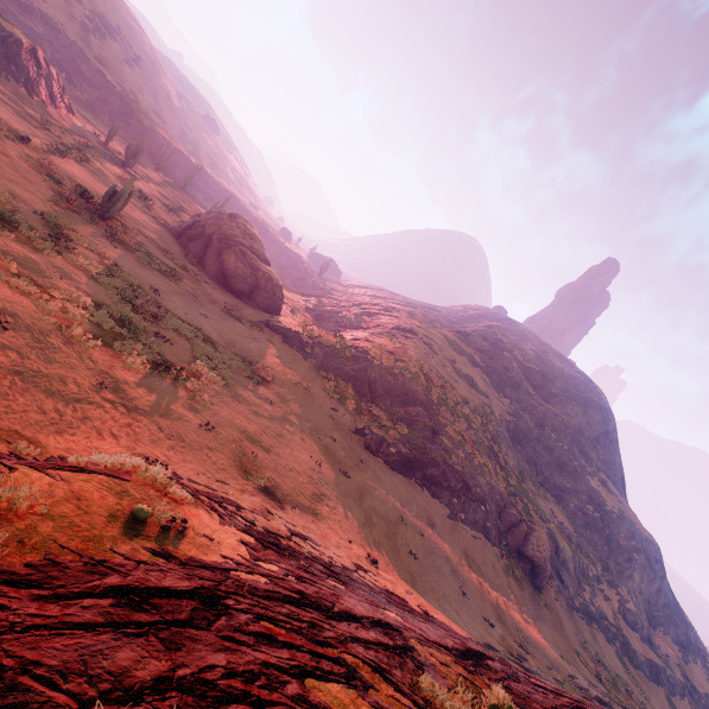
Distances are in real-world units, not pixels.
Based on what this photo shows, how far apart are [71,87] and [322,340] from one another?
53.9 m

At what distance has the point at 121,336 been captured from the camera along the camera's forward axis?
45.8ft

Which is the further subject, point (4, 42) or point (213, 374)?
point (4, 42)

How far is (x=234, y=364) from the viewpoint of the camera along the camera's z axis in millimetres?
19675

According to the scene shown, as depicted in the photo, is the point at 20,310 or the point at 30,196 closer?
the point at 20,310

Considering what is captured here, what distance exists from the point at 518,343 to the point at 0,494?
7066cm

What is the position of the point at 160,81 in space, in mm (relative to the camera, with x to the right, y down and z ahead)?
(-36891, -51983, 72892)

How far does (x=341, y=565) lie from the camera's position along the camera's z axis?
35.2 ft

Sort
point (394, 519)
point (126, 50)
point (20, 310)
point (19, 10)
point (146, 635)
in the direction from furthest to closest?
1. point (126, 50)
2. point (19, 10)
3. point (394, 519)
4. point (20, 310)
5. point (146, 635)

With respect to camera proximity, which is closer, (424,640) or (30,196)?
(424,640)

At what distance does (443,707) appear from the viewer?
3717mm

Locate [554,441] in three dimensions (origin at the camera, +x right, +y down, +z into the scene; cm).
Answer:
(2591, 1129, 4948)

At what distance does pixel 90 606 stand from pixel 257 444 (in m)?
12.0

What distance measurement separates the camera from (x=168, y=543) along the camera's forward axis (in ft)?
17.8

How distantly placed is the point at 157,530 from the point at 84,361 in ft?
26.8

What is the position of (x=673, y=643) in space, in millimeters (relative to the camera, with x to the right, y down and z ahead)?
(36476, 32979, 43245)

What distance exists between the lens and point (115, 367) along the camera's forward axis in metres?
12.3

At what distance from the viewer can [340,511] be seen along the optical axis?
1590 centimetres

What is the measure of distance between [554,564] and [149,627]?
123ft

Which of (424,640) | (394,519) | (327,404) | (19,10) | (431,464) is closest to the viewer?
(424,640)

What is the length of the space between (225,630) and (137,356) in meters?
12.3

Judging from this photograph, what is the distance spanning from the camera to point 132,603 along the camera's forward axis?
11.6 ft

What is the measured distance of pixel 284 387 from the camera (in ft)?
72.5
